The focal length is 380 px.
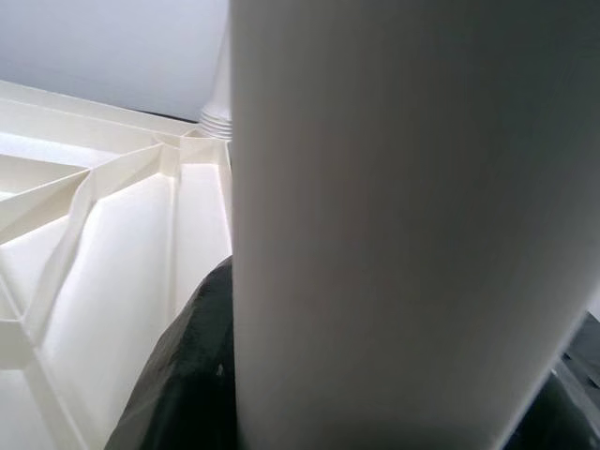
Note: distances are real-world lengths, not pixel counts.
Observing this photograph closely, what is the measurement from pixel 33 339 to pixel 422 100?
0.252 meters

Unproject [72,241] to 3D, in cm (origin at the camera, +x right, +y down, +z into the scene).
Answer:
(-18.3, 1.7, 30.2)

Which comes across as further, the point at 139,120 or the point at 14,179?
the point at 139,120

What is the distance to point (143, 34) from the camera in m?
0.446

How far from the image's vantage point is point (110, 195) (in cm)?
38.5

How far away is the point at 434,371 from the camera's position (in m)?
0.061

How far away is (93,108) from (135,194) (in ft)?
0.505

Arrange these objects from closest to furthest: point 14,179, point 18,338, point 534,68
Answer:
point 534,68 → point 18,338 → point 14,179

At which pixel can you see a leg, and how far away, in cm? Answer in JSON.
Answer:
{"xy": [403, 225], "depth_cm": 5.1}

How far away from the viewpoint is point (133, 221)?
1.191ft

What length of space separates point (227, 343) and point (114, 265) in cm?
27.2

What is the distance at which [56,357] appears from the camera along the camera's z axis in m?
0.212

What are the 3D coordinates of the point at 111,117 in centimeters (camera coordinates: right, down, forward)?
(-23.7, -12.8, 47.3)

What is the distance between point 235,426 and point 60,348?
205mm

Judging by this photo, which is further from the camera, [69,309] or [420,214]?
[69,309]

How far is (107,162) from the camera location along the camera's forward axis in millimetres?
406

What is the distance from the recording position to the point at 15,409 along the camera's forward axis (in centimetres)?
17.7

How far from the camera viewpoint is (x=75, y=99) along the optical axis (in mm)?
458
